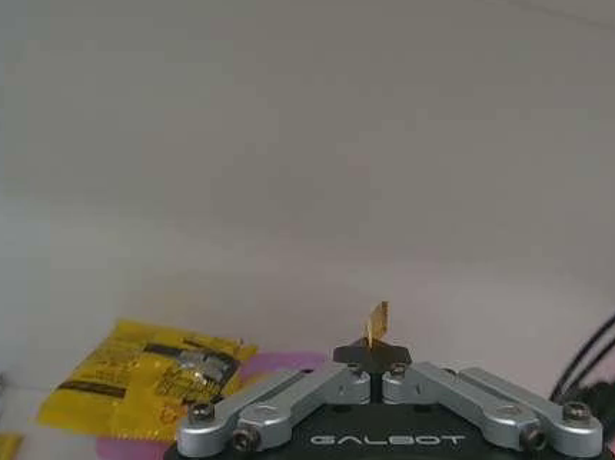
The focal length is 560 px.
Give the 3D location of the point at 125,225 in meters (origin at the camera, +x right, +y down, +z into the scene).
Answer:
(-0.138, -0.004, 0.435)

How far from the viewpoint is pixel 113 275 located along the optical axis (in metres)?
0.445

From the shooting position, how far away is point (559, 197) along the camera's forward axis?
451 millimetres

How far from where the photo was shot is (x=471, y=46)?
16.25 inches

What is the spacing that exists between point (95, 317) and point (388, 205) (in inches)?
9.78

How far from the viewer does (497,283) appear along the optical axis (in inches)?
18.37

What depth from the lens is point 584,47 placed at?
42.0 centimetres

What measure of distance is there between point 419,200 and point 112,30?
257 millimetres

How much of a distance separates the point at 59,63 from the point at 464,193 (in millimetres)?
314

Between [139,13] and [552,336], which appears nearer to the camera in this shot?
[139,13]

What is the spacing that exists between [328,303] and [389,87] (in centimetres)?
17.8

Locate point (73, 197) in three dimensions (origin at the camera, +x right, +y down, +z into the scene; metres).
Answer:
(-0.173, -0.024, 0.427)

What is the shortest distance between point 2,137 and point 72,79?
0.067 m

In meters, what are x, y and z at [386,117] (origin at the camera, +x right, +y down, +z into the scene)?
(0.060, -0.085, 0.422)

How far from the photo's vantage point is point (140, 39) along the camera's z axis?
395 millimetres

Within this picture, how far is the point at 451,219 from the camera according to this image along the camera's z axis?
0.451 m

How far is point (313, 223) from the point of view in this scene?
44.6 cm

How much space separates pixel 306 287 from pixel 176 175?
0.443 feet

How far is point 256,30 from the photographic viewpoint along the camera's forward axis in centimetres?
39.9
